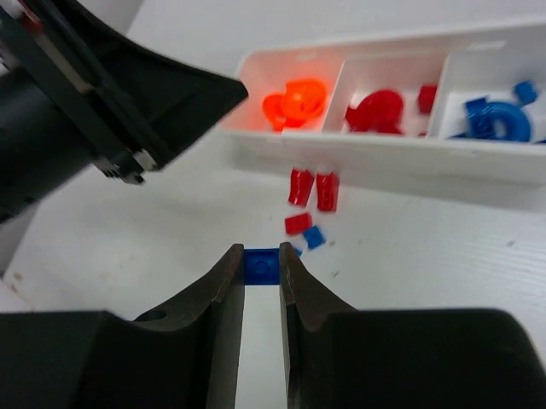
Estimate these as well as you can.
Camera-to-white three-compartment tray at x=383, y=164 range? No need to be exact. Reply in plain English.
The depth is 28cm.
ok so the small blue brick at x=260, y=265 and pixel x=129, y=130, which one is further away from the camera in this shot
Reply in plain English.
My answer is pixel x=129, y=130.
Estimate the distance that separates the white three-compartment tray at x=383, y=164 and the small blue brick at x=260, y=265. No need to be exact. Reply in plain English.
I get 18cm.
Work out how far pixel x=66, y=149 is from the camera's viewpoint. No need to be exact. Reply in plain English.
About 16cm.
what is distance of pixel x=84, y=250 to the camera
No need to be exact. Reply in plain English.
46cm.
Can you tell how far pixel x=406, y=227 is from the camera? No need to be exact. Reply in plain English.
Maybe 27cm.
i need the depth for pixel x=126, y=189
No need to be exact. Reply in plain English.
Approximately 46cm.
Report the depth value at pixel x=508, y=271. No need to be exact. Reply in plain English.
22cm from the camera.
